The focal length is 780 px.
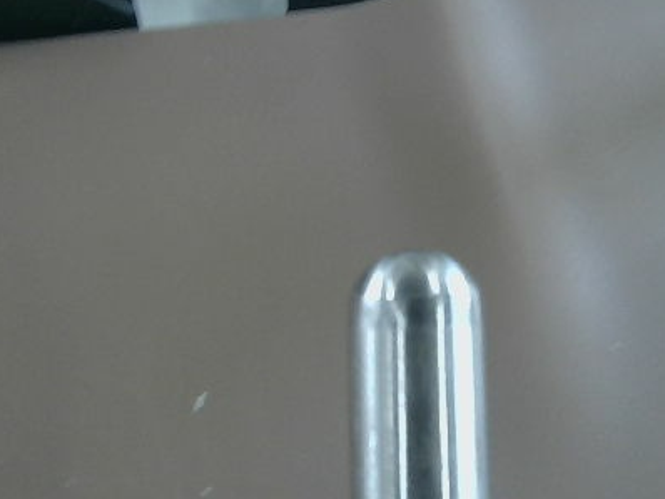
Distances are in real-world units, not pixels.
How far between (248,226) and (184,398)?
8.0 cm

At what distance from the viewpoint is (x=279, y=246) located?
0.351 meters

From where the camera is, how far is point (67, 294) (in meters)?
0.342

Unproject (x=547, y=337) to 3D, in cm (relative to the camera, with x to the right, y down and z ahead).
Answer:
(9.4, 3.9, 33.9)

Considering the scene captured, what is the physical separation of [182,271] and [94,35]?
133mm

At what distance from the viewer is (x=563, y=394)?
332 mm

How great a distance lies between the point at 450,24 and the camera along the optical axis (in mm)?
391

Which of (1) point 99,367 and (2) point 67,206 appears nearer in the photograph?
(1) point 99,367

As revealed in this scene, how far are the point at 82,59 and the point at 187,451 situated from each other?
0.643ft

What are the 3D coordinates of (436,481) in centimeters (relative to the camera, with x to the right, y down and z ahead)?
(1.3, 2.8, 9.5)

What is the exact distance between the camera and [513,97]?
1.239 ft

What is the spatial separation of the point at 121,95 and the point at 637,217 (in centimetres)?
25.2

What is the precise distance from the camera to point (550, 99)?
0.377 metres

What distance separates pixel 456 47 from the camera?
387 mm

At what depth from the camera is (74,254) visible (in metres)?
0.348

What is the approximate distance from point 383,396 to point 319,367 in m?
0.236

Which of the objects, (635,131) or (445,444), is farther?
(635,131)

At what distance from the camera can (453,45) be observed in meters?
0.387

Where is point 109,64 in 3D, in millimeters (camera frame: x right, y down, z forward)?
(-109, -91, 381)

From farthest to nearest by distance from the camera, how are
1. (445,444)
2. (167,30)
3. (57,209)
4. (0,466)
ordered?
(167,30), (57,209), (0,466), (445,444)

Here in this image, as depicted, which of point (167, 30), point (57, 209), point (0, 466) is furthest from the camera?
point (167, 30)

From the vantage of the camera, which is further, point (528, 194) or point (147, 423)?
point (528, 194)

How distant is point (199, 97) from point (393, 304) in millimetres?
294
